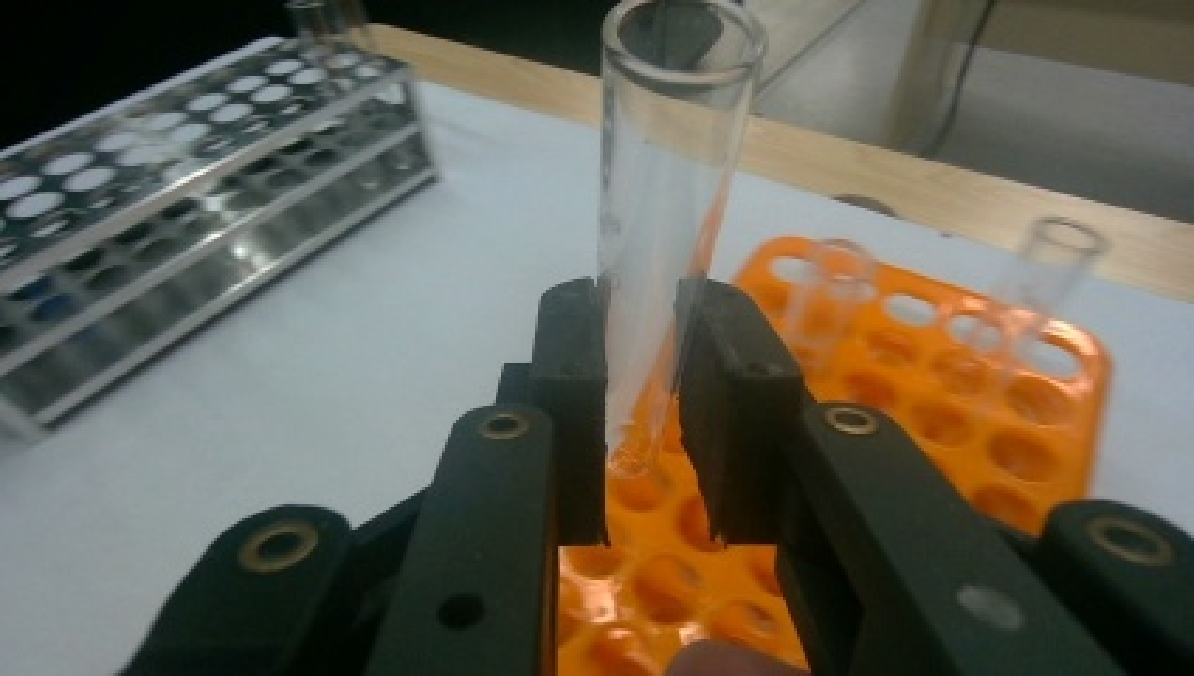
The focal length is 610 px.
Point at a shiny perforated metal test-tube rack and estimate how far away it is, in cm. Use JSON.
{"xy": [167, 204], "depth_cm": 26.8}
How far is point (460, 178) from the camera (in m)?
0.386
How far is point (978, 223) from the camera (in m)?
0.356
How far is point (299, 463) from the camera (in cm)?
25.1
